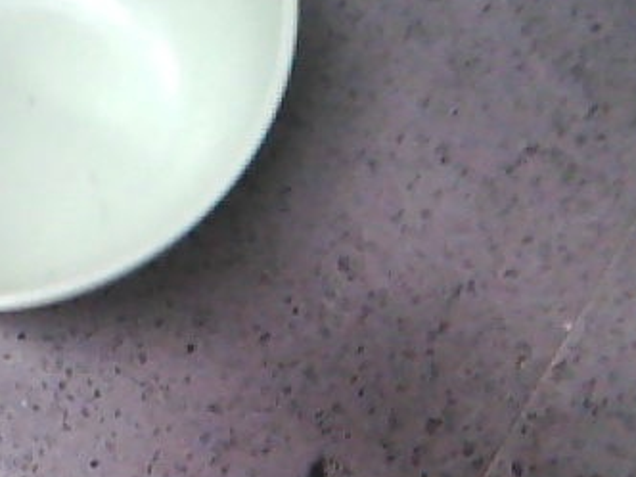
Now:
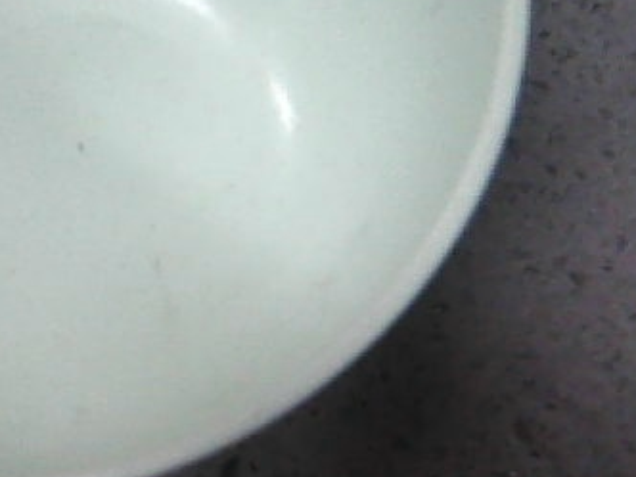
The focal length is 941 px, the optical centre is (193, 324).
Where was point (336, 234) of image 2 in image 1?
[208, 143]
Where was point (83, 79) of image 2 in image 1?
[32, 55]
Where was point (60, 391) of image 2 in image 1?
[39, 261]
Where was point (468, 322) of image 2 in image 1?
[304, 198]
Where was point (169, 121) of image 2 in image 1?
[94, 79]
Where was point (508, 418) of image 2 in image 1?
[333, 257]
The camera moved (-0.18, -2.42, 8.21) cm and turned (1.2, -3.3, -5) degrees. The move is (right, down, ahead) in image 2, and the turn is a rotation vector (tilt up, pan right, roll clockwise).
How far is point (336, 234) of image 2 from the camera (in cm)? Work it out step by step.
In image 1: (208, 143)
Lens distortion: small
Without the rotation = (208, 143) rotated by (-1.2, 3.3, 5) degrees = (277, 167)
Parallax in y = 167 - 234 = -67 px
Pixels from centre = 167 - 324 = -157 px
Depth = (focal length * move down - pixels from centre * move ahead) / parallax = (941 * (-2.42) - (-157) * 8.21) / (-67) = (-2277.22 - (-1288.97)) / (-67) = -988.25 / (-67) = 14.8 cm
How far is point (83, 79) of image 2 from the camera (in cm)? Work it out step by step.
In image 1: (32, 55)
Lens distortion: small
Without the rotation = (32, 55) rotated by (-1.2, 3.3, 5) degrees = (111, 68)
Parallax in x = 111 - 83 = 28 px
Pixels from centre = 111 - 193 = -82 px
Depth = (focal length * move right - pixels from centre * move ahead) / parallax = (941 * (-0.18) - (-82) * 8.21) / 28 = (-169.38 - (-673.22)) / 28 = 503.84 / 28 = 18.0 cm
